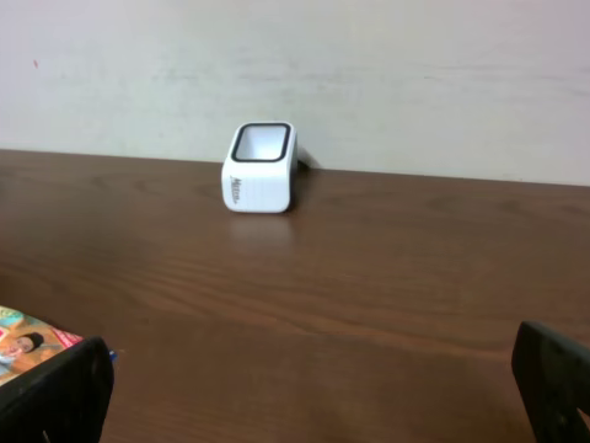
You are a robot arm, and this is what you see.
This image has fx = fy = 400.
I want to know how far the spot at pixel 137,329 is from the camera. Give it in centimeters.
35.0
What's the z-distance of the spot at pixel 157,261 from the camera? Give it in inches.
17.2
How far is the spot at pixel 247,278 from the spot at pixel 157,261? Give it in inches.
4.3
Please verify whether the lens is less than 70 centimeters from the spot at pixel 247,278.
Yes.
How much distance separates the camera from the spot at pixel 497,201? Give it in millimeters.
508
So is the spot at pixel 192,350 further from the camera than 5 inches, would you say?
Yes.
